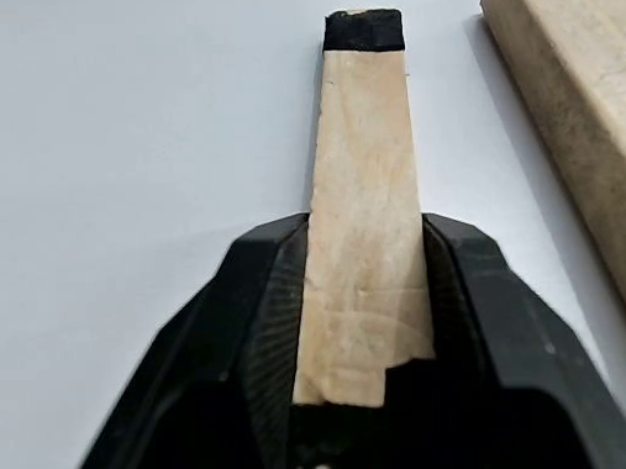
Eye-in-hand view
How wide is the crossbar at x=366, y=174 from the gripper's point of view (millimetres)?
28

